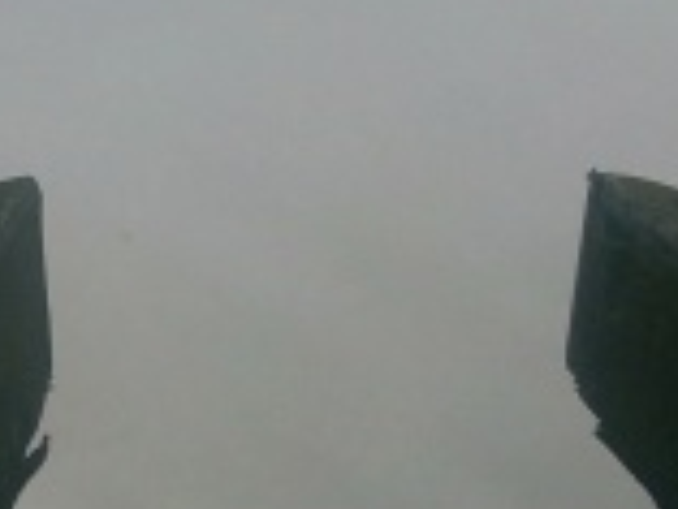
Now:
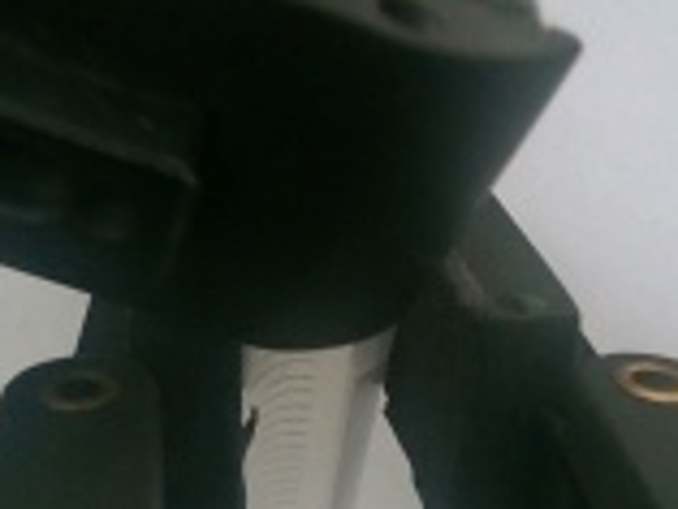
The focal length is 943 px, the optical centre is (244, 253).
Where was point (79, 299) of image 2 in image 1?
out of view
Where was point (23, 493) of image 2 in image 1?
on the gripper
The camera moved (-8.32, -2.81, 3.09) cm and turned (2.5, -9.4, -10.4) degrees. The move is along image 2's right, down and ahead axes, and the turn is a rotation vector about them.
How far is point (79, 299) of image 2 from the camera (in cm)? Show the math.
Match in image 1: out of view, so can't triangulate
Estimated depth ≈ 23.0 cm
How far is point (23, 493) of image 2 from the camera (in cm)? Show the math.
Match in image 1: it moves with the camera, so can't triangulate
Estimated depth ≈ 6.9 cm
